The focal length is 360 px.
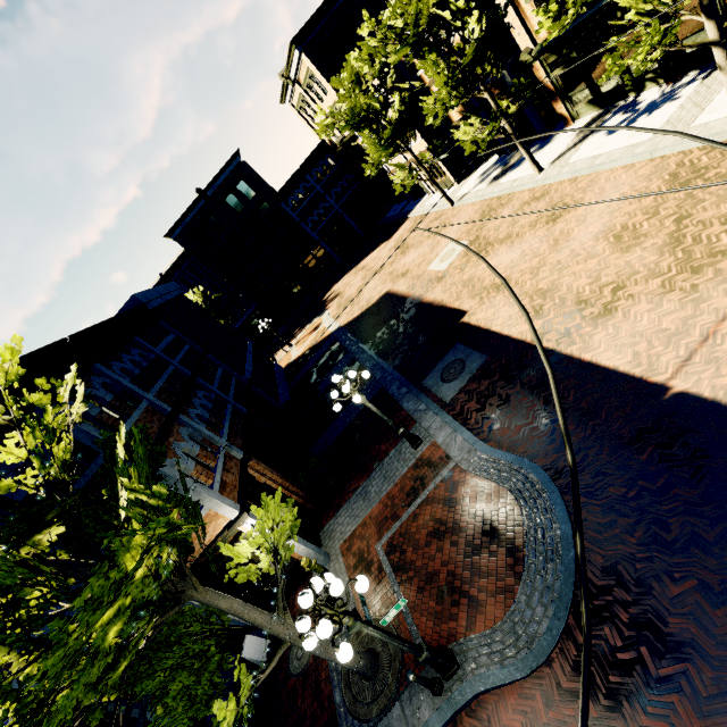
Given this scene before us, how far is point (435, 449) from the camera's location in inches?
432

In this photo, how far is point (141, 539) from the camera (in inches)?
193

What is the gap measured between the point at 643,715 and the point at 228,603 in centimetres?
657

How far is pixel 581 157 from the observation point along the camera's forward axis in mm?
15648

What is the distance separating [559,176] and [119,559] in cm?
1949

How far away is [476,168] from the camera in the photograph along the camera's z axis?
1014 inches

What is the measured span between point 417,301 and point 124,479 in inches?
643

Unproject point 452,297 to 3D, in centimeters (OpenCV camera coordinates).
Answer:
(407, -303, 1658)

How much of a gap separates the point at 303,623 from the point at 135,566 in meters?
2.62

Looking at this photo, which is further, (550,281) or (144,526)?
(550,281)

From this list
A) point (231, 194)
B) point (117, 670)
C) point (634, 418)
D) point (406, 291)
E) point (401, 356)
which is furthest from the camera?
point (231, 194)

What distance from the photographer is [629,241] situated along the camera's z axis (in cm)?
1064

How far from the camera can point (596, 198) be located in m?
13.2

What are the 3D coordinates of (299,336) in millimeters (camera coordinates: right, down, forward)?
(-5915, -2460, 33500)

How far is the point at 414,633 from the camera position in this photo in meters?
7.86

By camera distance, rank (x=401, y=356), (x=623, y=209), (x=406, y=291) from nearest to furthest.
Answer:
1. (x=623, y=209)
2. (x=401, y=356)
3. (x=406, y=291)

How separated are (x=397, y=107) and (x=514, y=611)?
1003 inches

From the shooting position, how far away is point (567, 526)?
7043mm

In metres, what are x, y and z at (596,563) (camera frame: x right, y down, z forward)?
(4.11, 3.53, 6.39)

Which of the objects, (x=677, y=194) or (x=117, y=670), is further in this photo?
(x=677, y=194)

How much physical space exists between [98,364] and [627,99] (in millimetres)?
22984

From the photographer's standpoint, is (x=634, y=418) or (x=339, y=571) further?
(x=339, y=571)

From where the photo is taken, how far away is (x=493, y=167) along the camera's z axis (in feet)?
76.2
